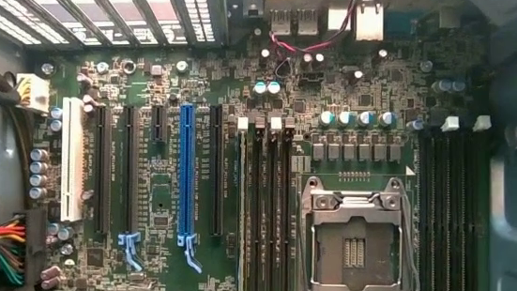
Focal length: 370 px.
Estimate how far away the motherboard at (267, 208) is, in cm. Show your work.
Real size ≈ 30.8 cm
Endpoints: (48, 210), (488, 206)
Apparent size = √((488 - 48)² + (210 - 206)²) = 440 px
Distance = focal length × real size / apparent size = 370 × 30.8 / 440 = 25.9 cm
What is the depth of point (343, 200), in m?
0.252
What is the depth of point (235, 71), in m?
0.264
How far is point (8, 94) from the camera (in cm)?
22.5
